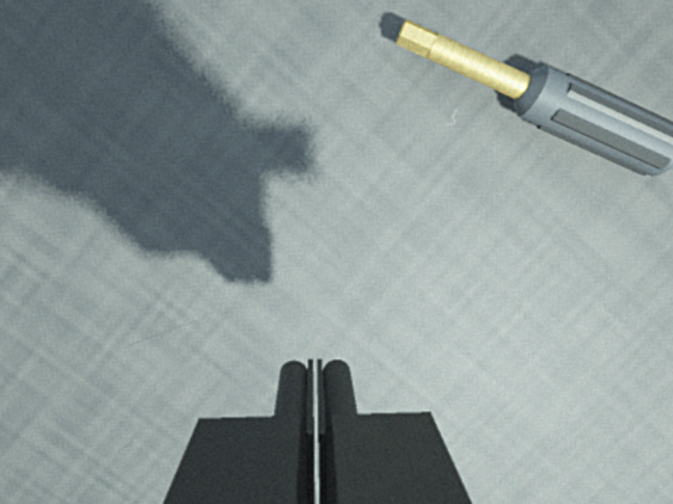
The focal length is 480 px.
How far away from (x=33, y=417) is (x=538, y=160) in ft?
0.635

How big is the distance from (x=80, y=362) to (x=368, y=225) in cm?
10.9

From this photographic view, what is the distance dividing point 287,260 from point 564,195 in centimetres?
9.3

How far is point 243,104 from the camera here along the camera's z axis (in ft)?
0.484

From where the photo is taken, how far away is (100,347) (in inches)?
6.37

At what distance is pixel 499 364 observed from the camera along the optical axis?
168 millimetres

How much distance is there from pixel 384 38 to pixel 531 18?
0.148 feet

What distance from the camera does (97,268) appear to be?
15.6 cm

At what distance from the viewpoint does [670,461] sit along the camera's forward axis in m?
0.178

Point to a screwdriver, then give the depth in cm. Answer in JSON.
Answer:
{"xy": [564, 105], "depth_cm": 13.5}

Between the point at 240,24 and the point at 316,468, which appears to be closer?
the point at 240,24

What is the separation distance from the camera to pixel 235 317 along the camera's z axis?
16.1 centimetres

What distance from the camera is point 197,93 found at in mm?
146

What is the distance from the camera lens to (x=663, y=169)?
142 millimetres

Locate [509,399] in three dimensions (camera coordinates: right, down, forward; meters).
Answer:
(0.062, 0.053, 0.170)

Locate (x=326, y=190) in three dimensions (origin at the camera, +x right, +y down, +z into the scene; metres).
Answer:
(-0.003, -0.020, 0.154)

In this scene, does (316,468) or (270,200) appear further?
(316,468)
